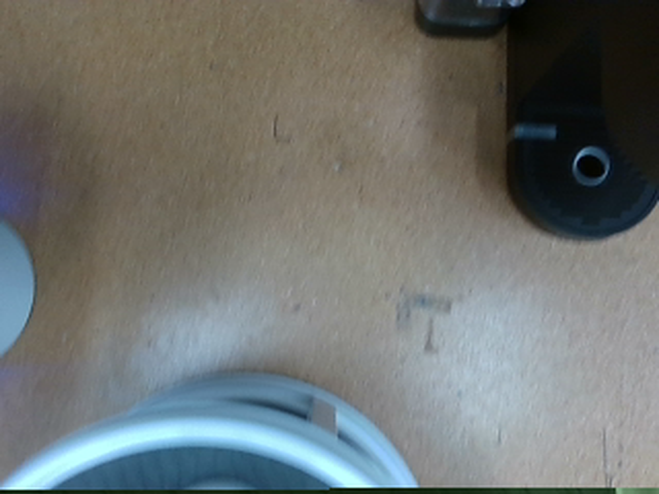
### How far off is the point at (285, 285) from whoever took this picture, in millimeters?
Approximately 522mm

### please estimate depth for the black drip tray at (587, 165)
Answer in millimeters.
Approximately 503mm

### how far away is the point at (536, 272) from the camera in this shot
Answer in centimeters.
Approximately 52.3cm

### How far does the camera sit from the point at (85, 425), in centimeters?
Approximately 51.2cm

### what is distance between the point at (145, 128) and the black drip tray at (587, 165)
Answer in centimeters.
Approximately 36.4cm

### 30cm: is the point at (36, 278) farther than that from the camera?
Yes

